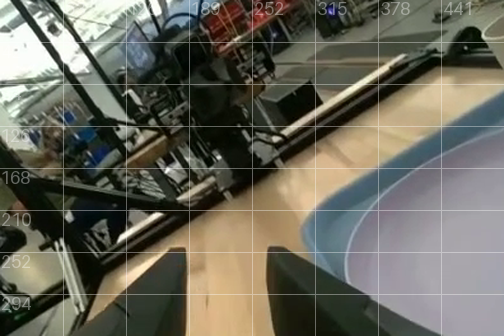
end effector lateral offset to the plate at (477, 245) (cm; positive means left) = -21.8
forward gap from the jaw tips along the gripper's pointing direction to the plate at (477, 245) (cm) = 19.9
